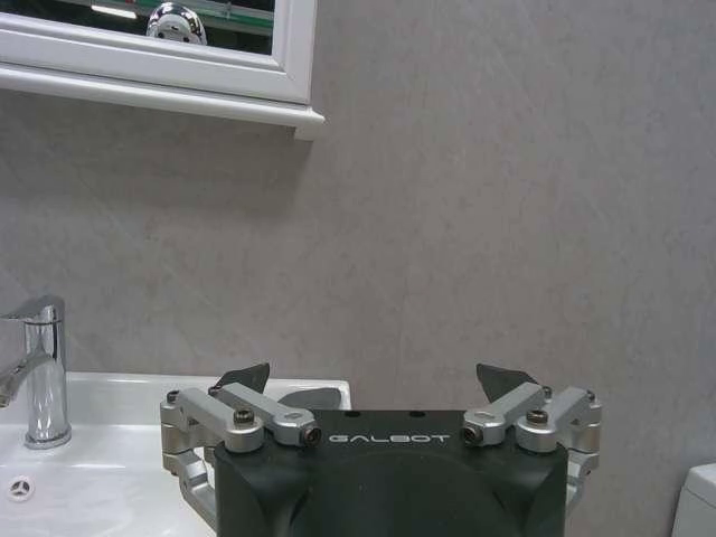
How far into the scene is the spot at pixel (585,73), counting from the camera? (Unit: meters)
0.691 m
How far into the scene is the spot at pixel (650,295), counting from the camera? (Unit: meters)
0.776 m
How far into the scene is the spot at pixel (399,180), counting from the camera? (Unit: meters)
0.669 m
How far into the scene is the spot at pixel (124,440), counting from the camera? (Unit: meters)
0.590 m
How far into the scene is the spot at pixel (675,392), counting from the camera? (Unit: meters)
0.818 m
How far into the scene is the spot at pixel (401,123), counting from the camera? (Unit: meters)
0.655 m
